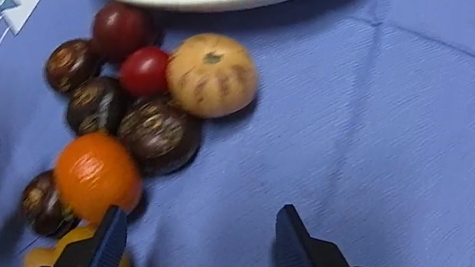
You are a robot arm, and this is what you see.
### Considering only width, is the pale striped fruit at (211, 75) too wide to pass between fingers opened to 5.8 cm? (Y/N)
N

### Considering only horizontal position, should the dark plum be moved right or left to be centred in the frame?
right

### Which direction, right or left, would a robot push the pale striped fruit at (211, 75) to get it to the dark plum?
left

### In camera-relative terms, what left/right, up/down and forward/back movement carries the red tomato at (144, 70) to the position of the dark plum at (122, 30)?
left by 1.5 cm, up by 2.5 cm, forward by 0.7 cm

